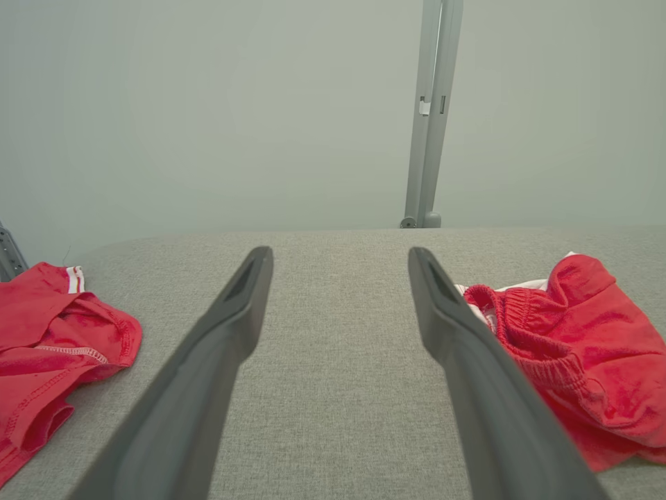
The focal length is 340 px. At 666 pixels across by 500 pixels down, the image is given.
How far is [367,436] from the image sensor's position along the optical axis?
0.228 m

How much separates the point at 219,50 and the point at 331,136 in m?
0.261

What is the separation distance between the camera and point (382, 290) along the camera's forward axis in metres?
0.350

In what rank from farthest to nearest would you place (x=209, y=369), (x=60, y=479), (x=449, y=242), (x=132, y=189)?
(x=132, y=189) → (x=449, y=242) → (x=60, y=479) → (x=209, y=369)

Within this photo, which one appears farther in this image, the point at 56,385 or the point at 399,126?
the point at 399,126

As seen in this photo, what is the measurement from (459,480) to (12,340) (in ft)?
1.149

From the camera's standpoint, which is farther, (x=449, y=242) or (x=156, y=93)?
(x=156, y=93)

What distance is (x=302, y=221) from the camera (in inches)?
31.32

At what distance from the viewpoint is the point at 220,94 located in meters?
0.646

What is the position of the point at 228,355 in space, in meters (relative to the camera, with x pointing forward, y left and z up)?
(0.074, 0.023, -0.023)

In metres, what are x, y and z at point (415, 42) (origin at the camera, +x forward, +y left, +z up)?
(0.609, -0.154, 0.382)

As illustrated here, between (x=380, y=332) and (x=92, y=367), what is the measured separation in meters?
0.226

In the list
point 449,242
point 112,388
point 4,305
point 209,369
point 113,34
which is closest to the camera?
point 209,369

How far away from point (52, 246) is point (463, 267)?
0.945m

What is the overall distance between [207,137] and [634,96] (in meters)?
0.883

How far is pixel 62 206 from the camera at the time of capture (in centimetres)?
76.1

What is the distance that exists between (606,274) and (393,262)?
0.646ft

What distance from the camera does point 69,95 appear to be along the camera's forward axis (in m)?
0.637

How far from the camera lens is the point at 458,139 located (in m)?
0.716

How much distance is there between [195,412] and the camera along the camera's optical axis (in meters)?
0.061

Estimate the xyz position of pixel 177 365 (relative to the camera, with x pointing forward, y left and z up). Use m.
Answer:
(0.066, 0.030, -0.022)

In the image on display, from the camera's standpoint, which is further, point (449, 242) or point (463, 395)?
point (449, 242)

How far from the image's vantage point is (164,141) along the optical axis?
0.691 m
